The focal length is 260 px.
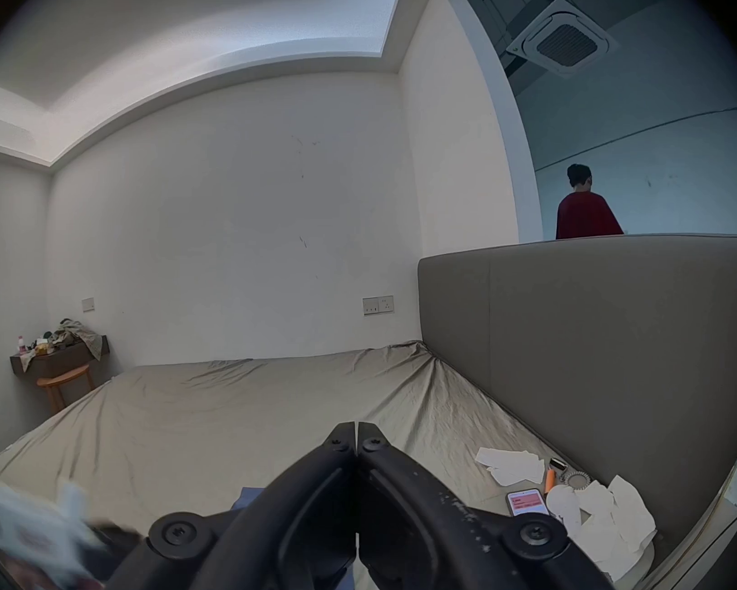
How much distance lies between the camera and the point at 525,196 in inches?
26.54

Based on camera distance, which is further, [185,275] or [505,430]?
[185,275]

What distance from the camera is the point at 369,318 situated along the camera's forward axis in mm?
1481

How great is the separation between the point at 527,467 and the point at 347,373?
0.858m

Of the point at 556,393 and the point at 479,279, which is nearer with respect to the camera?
the point at 556,393

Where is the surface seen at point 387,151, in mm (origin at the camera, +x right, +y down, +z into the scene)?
(120, -871, 1421)

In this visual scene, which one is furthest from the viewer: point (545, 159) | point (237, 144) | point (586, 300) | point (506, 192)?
point (545, 159)

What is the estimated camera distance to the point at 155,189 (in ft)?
4.039

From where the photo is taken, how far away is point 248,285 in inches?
54.17

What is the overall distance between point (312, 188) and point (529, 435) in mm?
1504

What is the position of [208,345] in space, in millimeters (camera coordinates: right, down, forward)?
(-981, 299, 1362)

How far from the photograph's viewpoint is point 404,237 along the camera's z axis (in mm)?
1470

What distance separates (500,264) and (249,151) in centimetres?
149.1

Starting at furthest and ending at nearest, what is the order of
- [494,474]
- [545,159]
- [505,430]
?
[545,159]
[505,430]
[494,474]

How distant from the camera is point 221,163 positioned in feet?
4.246

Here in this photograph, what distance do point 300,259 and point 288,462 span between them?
42.57 inches

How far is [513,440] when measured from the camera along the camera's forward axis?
0.540m

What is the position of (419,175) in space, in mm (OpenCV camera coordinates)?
(297, -695, 1385)

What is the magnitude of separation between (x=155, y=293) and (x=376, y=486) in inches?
72.09

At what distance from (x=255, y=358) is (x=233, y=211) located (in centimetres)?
88.5

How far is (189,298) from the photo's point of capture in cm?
132.5

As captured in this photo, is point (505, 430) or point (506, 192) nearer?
point (505, 430)

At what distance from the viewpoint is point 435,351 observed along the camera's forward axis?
4.168ft
